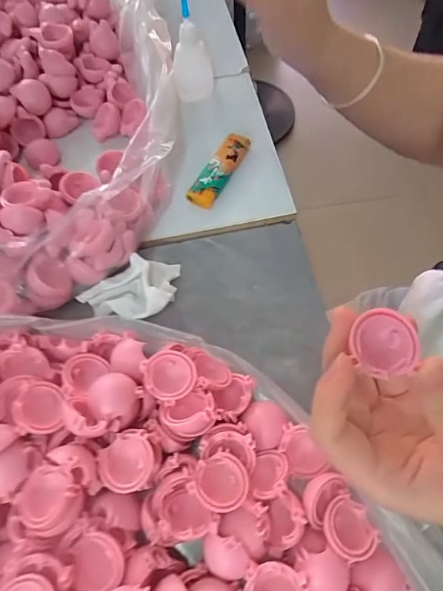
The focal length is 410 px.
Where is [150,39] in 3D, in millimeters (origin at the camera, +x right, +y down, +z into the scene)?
(-67, -239, 385)

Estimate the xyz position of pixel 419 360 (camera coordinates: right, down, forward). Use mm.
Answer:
(83, 27, 174)

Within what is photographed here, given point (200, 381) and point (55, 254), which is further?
point (55, 254)

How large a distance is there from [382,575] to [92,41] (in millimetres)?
478

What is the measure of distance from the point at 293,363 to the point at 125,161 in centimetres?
19.5

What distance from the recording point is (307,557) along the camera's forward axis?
20.8 centimetres

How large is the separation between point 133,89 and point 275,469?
0.352 metres

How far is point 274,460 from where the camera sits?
24.1cm

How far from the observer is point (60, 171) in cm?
33.5

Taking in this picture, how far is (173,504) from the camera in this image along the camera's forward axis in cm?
22.4

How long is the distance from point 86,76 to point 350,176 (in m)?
1.096

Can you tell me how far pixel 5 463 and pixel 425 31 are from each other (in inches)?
71.17

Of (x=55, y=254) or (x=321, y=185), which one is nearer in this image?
(x=55, y=254)

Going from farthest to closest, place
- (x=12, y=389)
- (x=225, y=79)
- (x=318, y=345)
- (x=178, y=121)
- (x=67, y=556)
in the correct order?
1. (x=225, y=79)
2. (x=178, y=121)
3. (x=318, y=345)
4. (x=12, y=389)
5. (x=67, y=556)

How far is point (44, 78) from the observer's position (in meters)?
0.373

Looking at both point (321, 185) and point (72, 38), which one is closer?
point (72, 38)

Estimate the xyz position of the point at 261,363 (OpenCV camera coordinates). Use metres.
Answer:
(0.027, 0.046, 0.279)

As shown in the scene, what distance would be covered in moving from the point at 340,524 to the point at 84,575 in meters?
0.133

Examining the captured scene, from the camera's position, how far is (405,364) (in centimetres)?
17.6

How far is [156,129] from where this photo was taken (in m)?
0.341

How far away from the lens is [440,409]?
0.173 meters

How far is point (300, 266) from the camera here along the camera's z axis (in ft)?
1.020

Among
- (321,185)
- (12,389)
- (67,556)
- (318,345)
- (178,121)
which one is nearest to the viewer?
(67,556)
